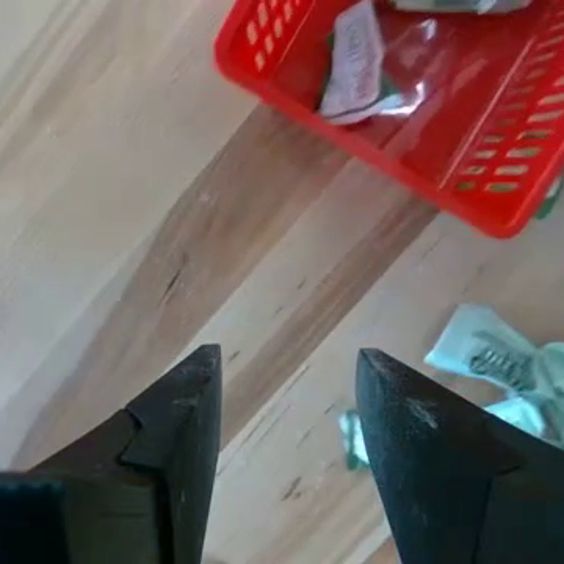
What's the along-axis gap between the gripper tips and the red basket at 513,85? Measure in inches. 5.0 inches
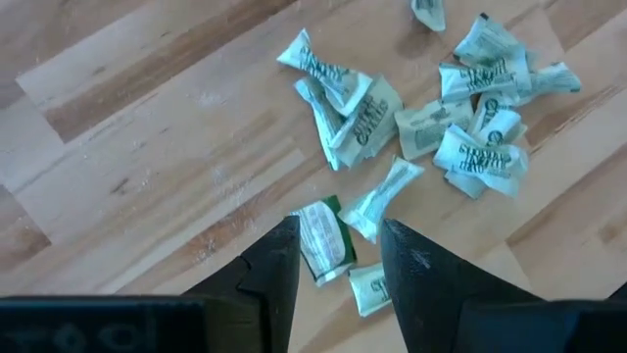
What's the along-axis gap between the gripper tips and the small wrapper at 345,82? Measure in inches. 4.0 inches
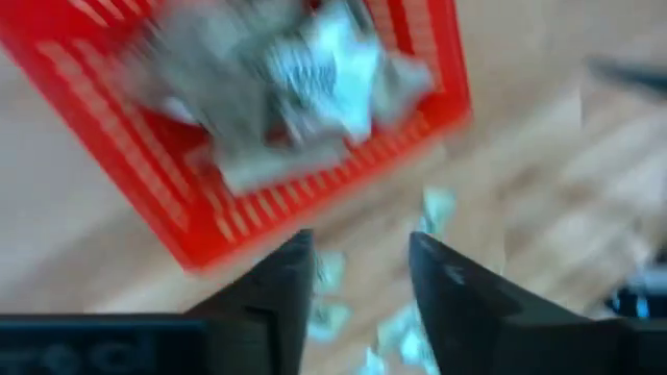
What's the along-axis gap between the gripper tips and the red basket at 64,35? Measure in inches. 1.1 inches
